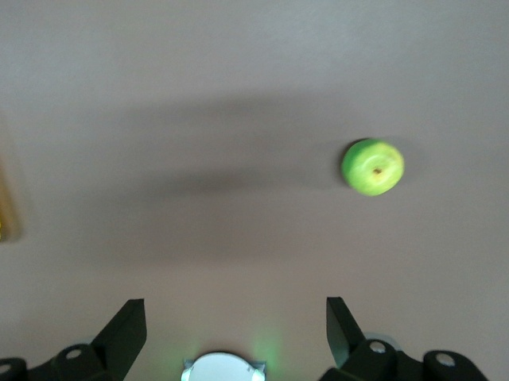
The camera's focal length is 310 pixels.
Under 20 cm from my fingertips to the apple near column 374, row 167?
Answer:
No
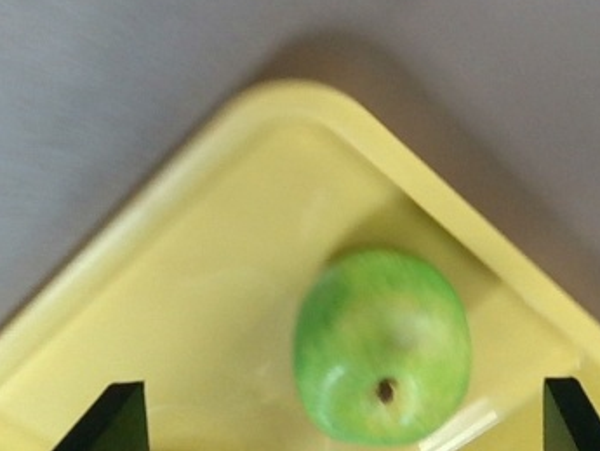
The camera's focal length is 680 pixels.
Under 9 cm from my fingertips to the apple?
Answer:
No
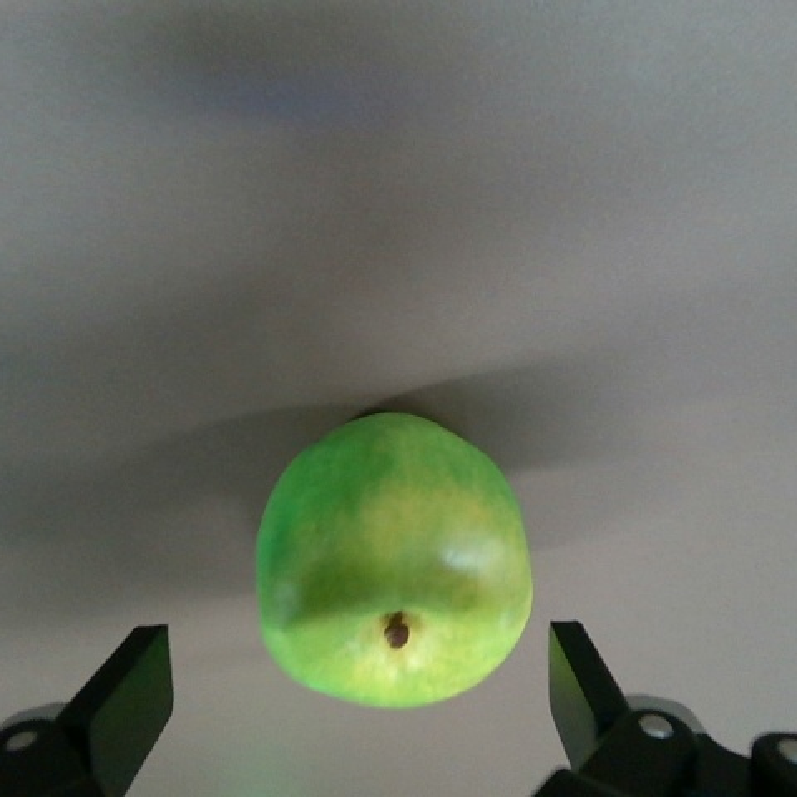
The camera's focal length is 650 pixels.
Under 4 cm from my fingertips to the green apple near column 394, row 557?
Answer:
Yes
